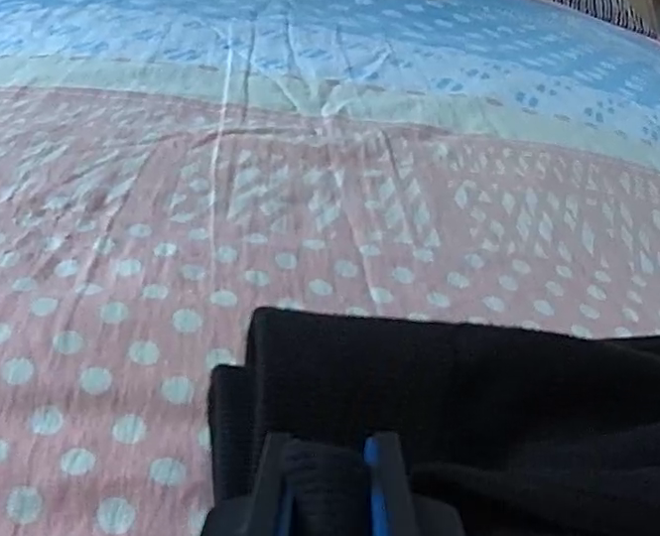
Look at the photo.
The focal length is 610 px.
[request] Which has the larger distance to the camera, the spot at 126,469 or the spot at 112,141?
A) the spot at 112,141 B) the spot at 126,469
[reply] A
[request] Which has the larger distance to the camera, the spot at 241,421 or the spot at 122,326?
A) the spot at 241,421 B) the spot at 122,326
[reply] B
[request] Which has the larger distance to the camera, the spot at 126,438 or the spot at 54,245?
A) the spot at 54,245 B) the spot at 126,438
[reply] A
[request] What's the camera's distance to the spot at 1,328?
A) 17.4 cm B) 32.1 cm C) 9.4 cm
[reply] A
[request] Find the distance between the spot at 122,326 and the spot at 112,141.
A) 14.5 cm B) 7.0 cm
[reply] A
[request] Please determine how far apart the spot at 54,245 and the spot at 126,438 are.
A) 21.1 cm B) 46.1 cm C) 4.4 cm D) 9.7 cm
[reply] D
